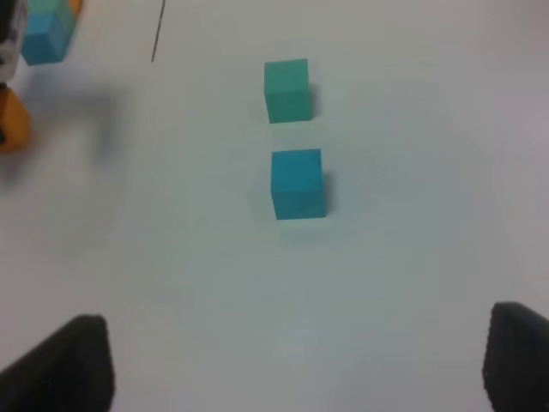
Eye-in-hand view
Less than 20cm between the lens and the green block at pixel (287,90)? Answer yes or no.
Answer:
no
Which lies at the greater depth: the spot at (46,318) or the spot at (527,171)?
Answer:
the spot at (527,171)
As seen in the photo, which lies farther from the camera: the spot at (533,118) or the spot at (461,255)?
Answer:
the spot at (533,118)
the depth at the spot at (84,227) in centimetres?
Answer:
approximately 40.5cm
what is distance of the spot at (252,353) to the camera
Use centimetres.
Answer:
approximately 34.2cm
